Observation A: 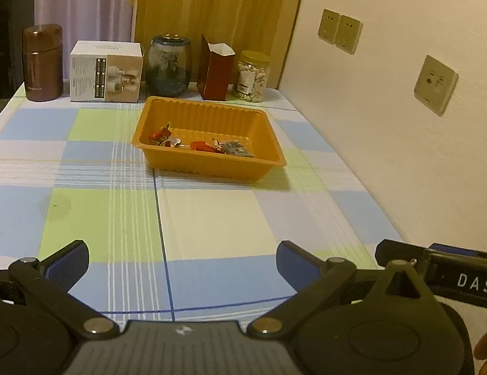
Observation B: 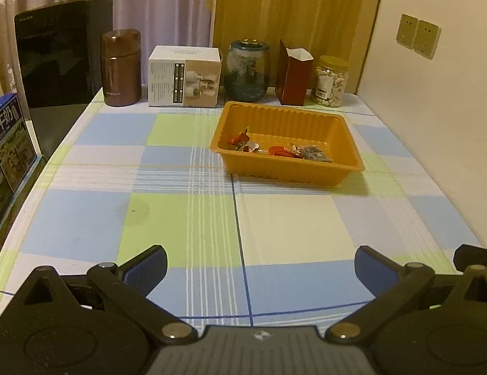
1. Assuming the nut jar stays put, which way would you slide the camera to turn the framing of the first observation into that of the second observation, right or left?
left
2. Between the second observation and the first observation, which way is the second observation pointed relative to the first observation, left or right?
left
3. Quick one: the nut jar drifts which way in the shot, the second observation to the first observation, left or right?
left
